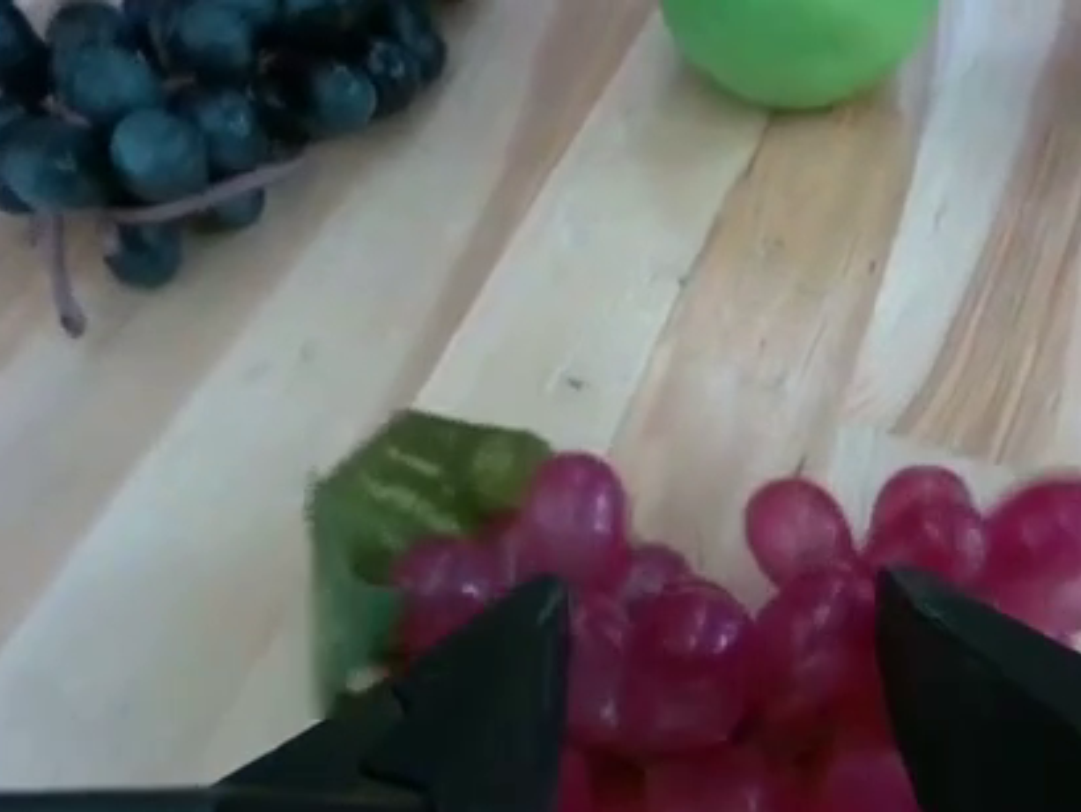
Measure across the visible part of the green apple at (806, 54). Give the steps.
Real size ~ 5.5 cm
Edge pixels: (683, 54), (907, 54)
Size in pixels = 907 - 683 = 224 px
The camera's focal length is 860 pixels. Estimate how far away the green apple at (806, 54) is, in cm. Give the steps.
Distance = focal length * real size / size in pixels = 860 * 5.5 / 224 = 21.1 cm
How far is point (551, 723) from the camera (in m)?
0.091
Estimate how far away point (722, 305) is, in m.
0.197
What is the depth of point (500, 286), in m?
0.199
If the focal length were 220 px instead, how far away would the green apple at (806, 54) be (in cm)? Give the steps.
Distance = focal length * real size / size in pixels = 220 * 5.5 / 224 = 5.4 cm
